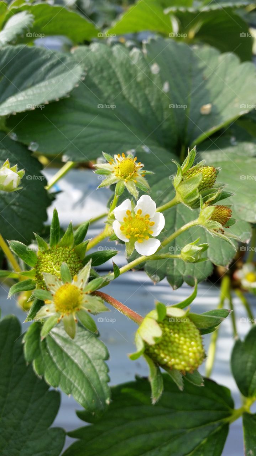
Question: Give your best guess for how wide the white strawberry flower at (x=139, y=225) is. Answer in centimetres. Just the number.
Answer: 2.4

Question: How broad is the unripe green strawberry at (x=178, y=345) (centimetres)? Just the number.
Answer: 2.2

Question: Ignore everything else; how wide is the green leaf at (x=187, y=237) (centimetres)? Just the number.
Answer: 5.6

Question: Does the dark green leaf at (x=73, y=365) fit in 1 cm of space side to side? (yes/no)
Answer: No

